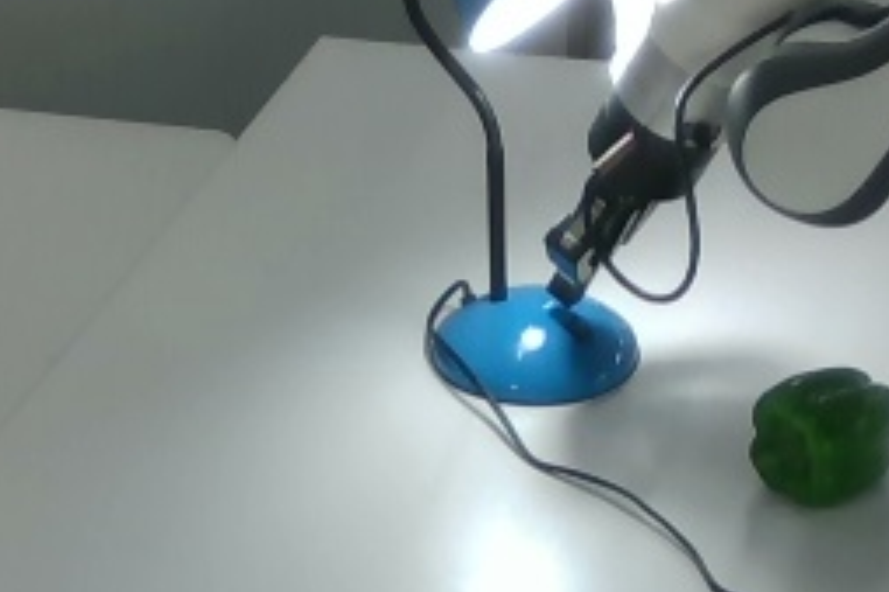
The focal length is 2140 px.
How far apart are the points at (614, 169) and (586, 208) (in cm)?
3.5
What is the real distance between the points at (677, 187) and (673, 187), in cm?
0.3
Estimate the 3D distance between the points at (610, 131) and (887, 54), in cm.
24.2
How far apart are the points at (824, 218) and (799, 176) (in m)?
0.033
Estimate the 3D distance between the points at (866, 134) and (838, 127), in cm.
1.4
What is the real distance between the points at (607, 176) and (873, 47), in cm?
24.9
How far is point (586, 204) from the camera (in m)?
1.308
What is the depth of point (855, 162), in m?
1.086
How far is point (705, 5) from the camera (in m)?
1.167
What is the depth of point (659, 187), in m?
1.279
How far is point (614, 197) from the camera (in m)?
1.293
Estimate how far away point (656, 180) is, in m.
1.274
